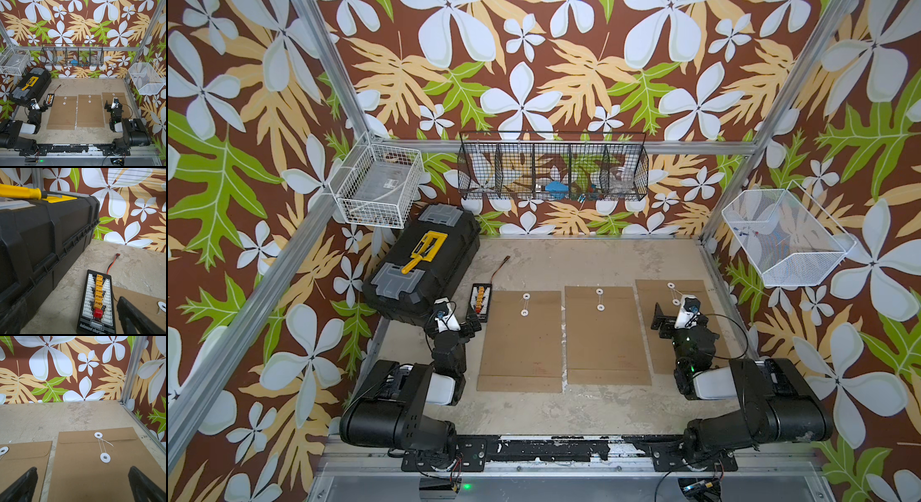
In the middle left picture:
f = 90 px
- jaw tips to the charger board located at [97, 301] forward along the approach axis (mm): 64
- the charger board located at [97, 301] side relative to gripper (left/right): right
